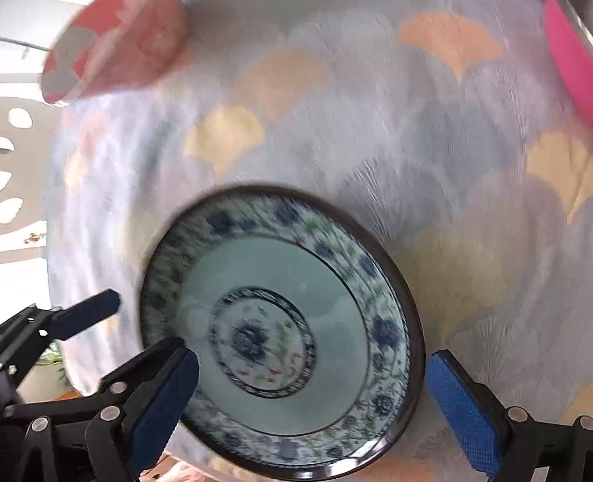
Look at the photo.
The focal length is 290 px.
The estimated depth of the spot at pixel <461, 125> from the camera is 11.5 cm.
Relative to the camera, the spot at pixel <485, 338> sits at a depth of 11.7 cm.
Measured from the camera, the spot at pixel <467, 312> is 12.0 cm away.
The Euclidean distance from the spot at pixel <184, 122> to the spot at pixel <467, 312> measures 21.8 cm.
